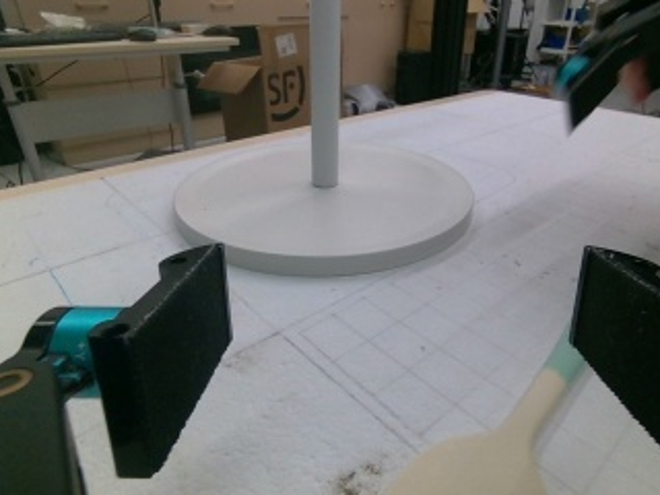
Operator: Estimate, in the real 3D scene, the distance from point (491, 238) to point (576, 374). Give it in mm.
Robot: 118 millimetres
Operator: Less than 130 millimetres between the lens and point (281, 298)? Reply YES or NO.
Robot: NO
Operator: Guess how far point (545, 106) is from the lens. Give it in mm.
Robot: 611 millimetres
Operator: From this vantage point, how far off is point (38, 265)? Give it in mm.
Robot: 258 millimetres
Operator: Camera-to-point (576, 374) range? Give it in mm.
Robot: 175 millimetres
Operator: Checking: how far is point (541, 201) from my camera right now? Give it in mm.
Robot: 325 millimetres
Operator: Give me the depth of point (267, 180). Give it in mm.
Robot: 338 millimetres
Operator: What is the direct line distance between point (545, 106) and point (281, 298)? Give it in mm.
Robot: 554 millimetres
